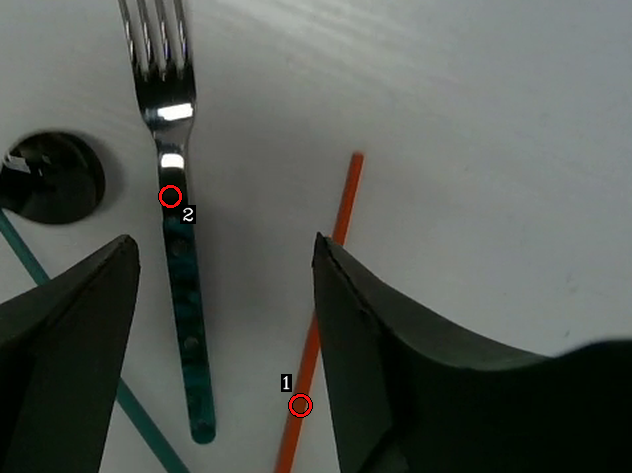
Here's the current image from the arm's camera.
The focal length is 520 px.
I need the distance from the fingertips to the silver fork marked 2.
71 mm.
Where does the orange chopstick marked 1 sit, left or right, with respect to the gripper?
Right.
